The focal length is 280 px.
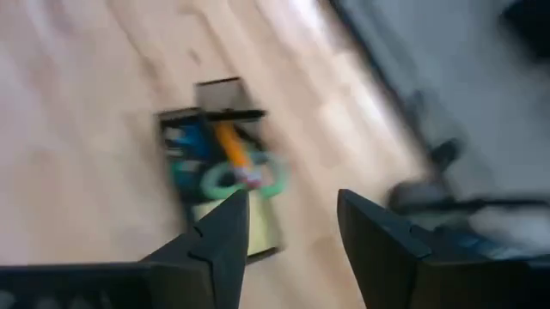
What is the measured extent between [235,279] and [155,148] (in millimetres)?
322

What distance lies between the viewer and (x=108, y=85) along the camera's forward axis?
36.5cm

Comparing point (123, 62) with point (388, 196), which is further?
point (388, 196)

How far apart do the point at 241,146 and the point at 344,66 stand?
1.000 feet

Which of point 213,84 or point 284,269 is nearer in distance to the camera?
point 213,84

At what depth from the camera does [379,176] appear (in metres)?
0.470

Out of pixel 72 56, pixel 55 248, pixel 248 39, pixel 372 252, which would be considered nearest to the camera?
pixel 372 252

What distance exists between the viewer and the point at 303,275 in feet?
1.274

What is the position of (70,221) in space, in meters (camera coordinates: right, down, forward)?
(-0.231, 0.078, 0.316)

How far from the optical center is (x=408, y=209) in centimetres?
43.7

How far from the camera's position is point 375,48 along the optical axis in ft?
1.868

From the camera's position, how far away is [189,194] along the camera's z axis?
35.1cm

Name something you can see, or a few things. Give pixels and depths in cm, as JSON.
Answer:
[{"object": "orange pencil", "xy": [229, 147], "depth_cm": 28.5}]

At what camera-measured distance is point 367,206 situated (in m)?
0.088

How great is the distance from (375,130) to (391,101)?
7.2 cm

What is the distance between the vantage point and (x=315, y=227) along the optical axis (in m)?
0.411

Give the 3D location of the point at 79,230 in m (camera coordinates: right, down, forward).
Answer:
(-0.222, 0.089, 0.316)

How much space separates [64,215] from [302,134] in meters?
0.327
